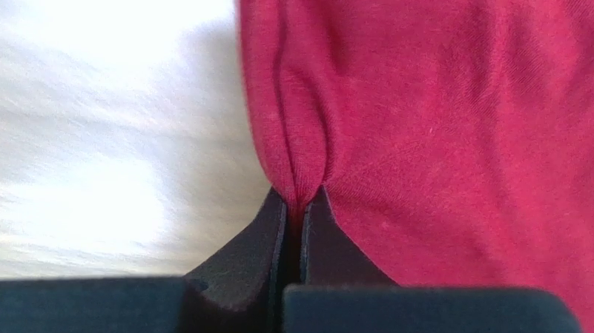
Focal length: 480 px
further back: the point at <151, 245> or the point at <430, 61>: point at <151, 245>
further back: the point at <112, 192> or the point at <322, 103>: point at <112, 192>
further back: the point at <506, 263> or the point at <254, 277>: point at <506, 263>
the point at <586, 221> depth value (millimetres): 197
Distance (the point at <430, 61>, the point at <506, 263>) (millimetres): 89
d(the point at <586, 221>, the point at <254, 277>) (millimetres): 174
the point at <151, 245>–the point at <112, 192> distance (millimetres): 25
